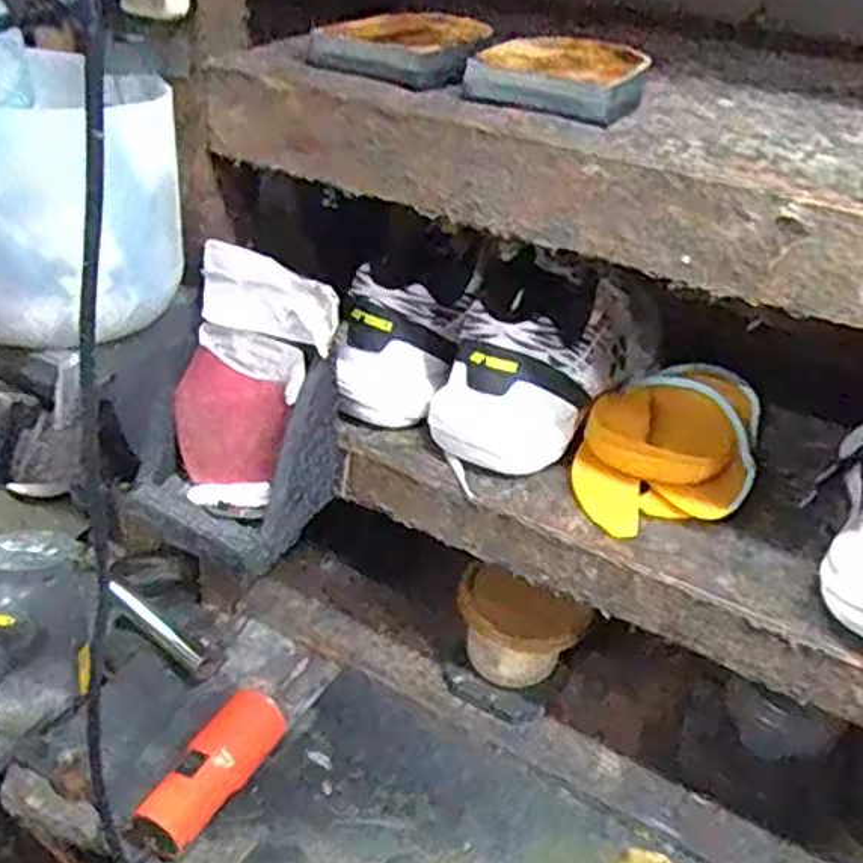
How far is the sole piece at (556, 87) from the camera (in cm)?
41.7
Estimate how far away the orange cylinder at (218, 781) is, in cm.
58.1
